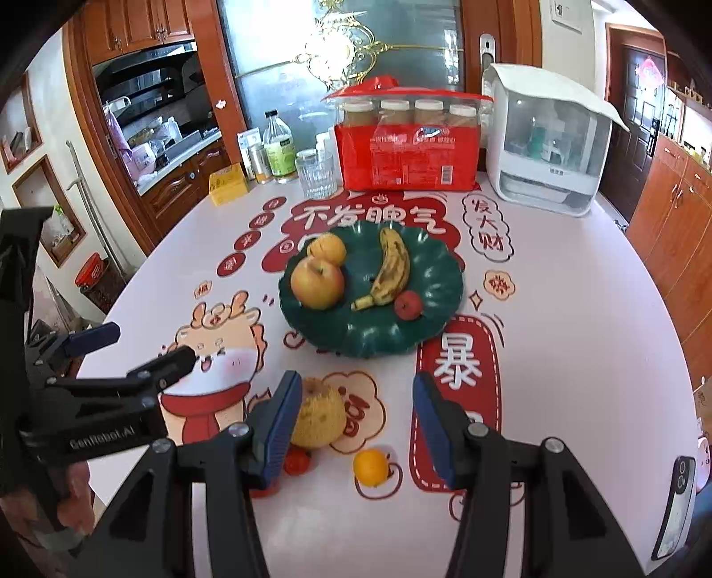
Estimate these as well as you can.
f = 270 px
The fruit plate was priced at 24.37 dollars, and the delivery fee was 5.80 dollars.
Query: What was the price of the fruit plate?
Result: The fruit plate was priced at 24.37 dollars.
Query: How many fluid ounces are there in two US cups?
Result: 16 fluid ounces
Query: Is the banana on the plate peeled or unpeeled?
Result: Unpeeled
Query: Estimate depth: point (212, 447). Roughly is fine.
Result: 7 centimetres
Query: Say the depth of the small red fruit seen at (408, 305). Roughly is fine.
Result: 30 centimetres
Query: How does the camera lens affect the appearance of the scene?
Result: The wide-angle lens makes the scene look curved, with dark corners around the image.
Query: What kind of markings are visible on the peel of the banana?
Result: Dark brown spots and patches
